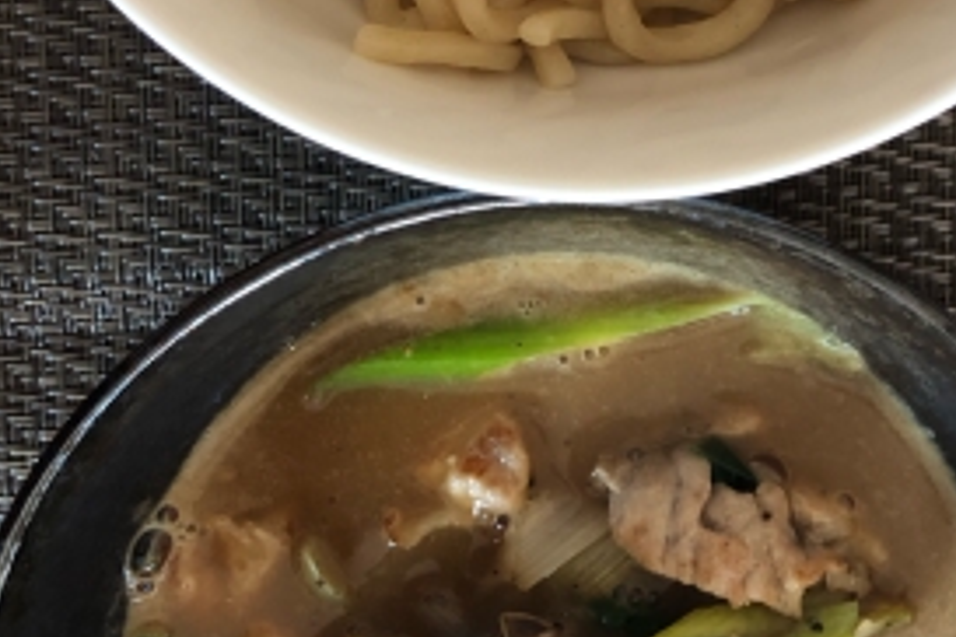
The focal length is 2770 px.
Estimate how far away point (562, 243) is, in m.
0.404
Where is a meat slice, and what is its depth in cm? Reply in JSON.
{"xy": [726, 530], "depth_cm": 40.3}
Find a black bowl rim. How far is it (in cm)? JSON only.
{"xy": [495, 204], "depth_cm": 37.9}
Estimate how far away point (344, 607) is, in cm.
41.5
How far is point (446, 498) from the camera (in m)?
0.412
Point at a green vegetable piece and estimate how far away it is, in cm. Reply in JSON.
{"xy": [516, 344], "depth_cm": 40.8}
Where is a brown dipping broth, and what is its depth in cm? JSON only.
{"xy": [463, 593], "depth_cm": 41.7}
